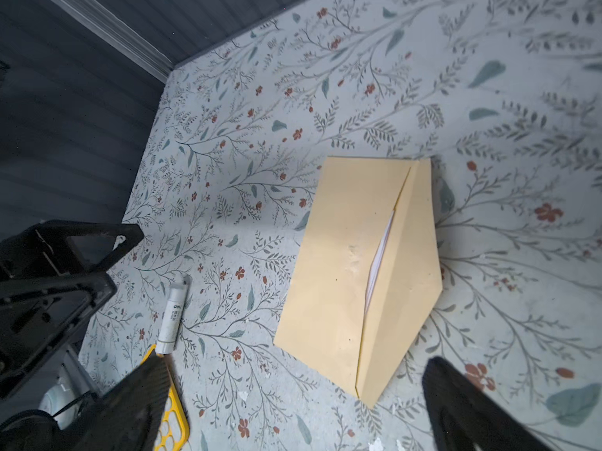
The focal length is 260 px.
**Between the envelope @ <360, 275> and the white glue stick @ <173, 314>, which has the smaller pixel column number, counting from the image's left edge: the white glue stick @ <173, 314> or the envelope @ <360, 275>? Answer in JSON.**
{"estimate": "the white glue stick"}

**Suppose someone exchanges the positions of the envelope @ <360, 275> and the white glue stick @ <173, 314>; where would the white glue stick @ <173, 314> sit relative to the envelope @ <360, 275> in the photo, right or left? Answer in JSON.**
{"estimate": "right"}

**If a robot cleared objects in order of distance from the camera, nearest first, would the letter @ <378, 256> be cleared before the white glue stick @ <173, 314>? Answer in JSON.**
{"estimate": "yes"}

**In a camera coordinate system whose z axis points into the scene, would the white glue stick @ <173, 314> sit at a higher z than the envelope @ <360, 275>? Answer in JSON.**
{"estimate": "yes"}

